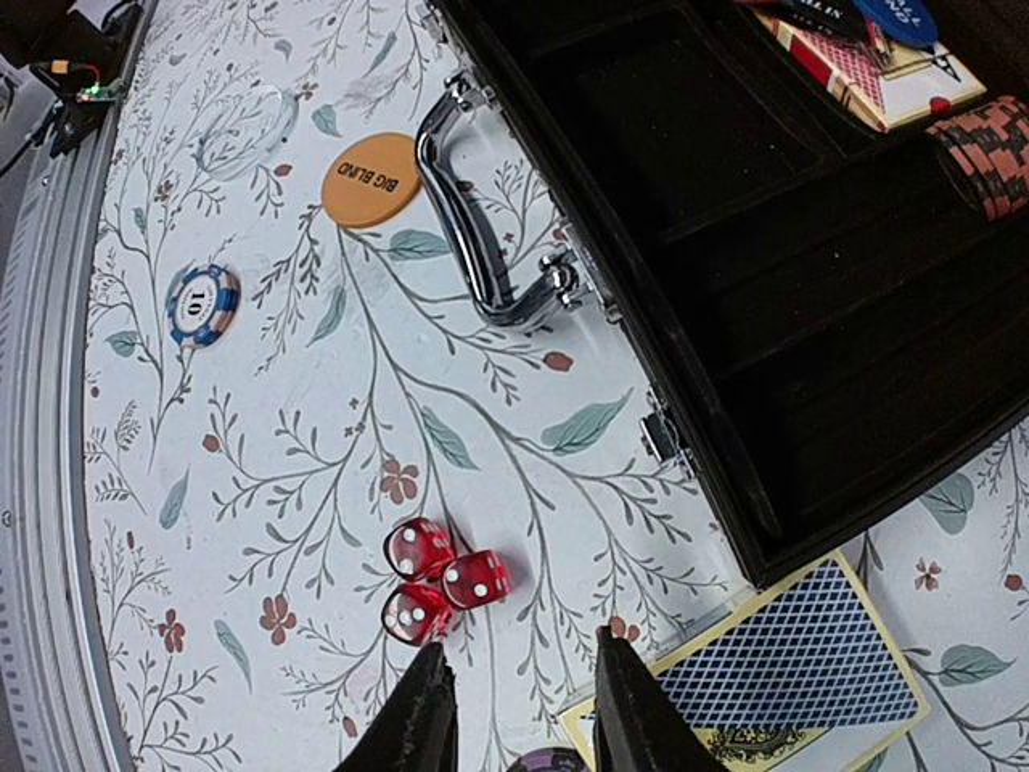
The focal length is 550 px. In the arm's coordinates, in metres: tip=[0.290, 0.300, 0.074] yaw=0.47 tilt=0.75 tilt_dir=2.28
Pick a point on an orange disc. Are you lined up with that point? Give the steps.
Orange disc: pixel (373, 180)
Going straight down, the gripper lands at: (572, 614)
Error right in the image ≈ -0.075 m
Error up in the image ≈ 0.166 m
Image right, in the arm's axes = (cos(yaw), sin(yaw)) = (cos(0.47), sin(0.47)) = (0.892, 0.453)
Image up, in the arm's axes = (-sin(yaw), cos(yaw)) = (-0.453, 0.892)
Move = error right * image right + error up * image up = -0.075 * (0.892, 0.453) + 0.166 * (-0.453, 0.892) = (-0.142, 0.114) m
Goal = tip + move = (0.290, 0.300) + (-0.142, 0.114) = (0.148, 0.414) m
Distance to move = sqrt((-0.142)^2 + 0.114^2) = 0.182 m
Lined up (within 0.02 m)? 0.182 >= 0.02, so no
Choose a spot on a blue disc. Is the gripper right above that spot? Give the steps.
Blue disc: pixel (902, 20)
Going straight down, the gripper lands at: (572, 614)
Error right in the image ≈ 0.150 m
Error up in the image ≈ 0.198 m
Image right, in the arm's axes = (cos(yaw), sin(yaw)) = (cos(0.47), sin(0.47)) = (0.892, 0.453)
Image up, in the arm's axes = (-sin(yaw), cos(yaw)) = (-0.453, 0.892)
Move = error right * image right + error up * image up = 0.150 * (0.892, 0.453) + 0.198 * (-0.453, 0.892) = (0.044, 0.245) m
Goal = tip + move = (0.290, 0.300) + (0.044, 0.245) = (0.334, 0.545) m
Distance to move = sqrt(0.044^2 + 0.245^2) = 0.249 m
Lined up (within 0.02 m)? 0.249 >= 0.02, so no
